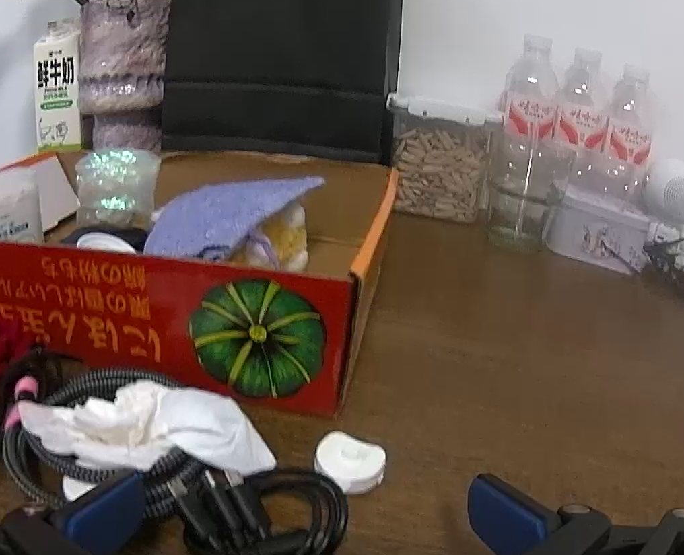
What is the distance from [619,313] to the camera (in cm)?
37.1

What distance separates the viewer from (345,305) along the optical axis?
19.2cm

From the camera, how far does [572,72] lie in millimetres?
512

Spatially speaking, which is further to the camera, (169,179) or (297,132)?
(297,132)

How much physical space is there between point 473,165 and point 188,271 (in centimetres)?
38.1

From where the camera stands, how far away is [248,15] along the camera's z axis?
19.10 inches

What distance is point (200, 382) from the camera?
22.0 centimetres

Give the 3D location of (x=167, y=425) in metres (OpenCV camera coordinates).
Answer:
(-0.066, 0.055, 0.175)

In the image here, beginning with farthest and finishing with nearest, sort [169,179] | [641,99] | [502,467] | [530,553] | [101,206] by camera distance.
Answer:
[641,99]
[169,179]
[101,206]
[502,467]
[530,553]

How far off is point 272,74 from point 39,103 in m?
0.347

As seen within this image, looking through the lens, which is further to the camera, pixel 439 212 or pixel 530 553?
pixel 439 212

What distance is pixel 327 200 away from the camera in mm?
409

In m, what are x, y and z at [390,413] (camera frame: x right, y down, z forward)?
(0.023, 0.064, 0.229)

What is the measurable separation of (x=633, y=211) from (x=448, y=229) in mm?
206

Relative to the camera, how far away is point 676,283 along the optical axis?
1.530ft

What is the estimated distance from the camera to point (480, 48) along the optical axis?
0.547 metres

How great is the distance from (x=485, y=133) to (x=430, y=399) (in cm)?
33.5

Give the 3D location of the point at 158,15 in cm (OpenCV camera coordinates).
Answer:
(-21.1, -32.7, 52.0)

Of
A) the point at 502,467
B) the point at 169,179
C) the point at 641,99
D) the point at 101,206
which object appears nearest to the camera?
the point at 502,467

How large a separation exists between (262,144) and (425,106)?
0.179 metres

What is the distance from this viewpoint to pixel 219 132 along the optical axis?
1.764ft

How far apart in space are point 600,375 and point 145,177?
1.064 ft

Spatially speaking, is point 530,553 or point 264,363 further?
point 264,363
